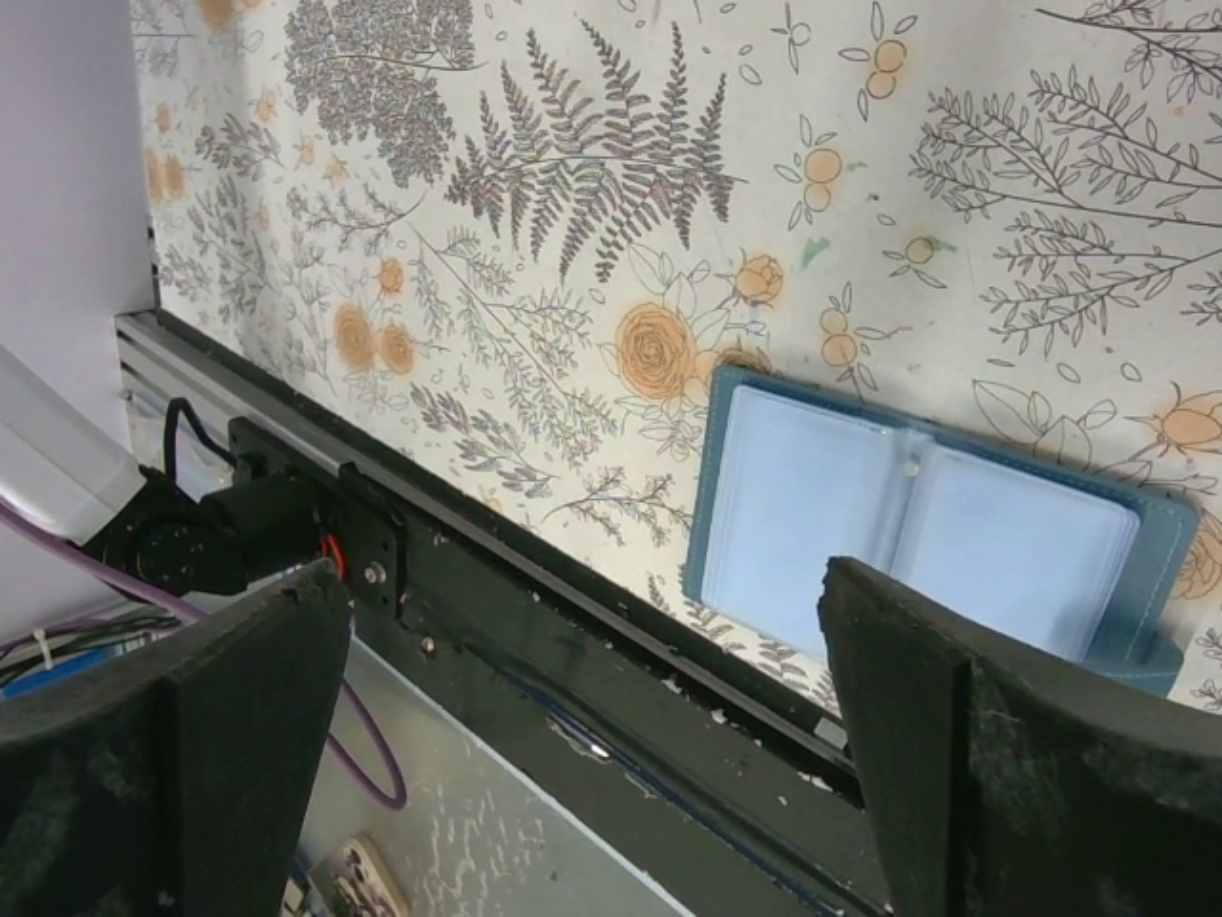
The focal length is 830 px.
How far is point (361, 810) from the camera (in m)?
0.64
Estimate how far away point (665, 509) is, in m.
0.35
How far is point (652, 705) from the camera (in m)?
0.39
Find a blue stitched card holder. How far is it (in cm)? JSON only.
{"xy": [1037, 545], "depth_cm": 24.4}
